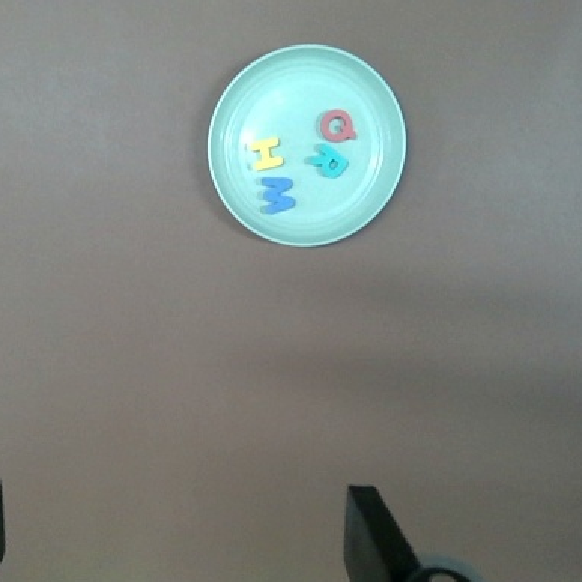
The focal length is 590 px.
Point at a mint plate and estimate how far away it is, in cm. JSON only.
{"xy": [358, 205], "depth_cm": 61.1}
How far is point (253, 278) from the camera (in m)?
0.643
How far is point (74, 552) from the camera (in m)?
0.713
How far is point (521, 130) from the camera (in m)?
0.602
